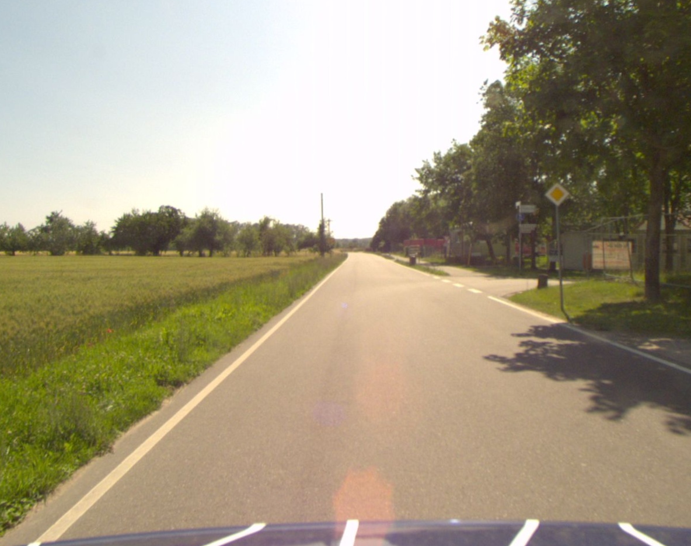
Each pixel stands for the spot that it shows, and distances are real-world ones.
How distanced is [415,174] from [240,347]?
49677 millimetres

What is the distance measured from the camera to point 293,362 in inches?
318

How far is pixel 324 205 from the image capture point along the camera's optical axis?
55871 mm

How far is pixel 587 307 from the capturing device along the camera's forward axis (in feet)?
42.2

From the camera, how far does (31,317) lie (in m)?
9.06

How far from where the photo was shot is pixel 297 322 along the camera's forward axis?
490 inches

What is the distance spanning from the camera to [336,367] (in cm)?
764

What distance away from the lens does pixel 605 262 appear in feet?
55.8

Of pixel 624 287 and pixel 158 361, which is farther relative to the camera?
pixel 624 287

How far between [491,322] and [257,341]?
5.08 meters

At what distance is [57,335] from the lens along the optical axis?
26.1ft

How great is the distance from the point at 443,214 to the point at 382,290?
35822mm

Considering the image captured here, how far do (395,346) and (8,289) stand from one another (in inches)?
501

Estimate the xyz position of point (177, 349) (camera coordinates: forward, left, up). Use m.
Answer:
(7.28, 2.25, -1.02)

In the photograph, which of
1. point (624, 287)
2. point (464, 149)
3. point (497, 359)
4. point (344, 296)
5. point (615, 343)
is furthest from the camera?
point (464, 149)

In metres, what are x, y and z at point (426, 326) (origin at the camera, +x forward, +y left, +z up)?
(11.32, -1.76, -1.12)

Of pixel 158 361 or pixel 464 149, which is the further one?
pixel 464 149

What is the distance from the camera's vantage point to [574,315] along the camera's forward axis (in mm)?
11882

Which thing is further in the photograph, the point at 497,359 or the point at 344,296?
the point at 344,296

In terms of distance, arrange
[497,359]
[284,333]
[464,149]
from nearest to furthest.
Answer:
[497,359] < [284,333] < [464,149]

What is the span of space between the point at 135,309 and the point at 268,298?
13.9 feet

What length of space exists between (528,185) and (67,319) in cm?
3633

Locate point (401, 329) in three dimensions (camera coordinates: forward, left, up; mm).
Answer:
(11140, -1212, -1153)
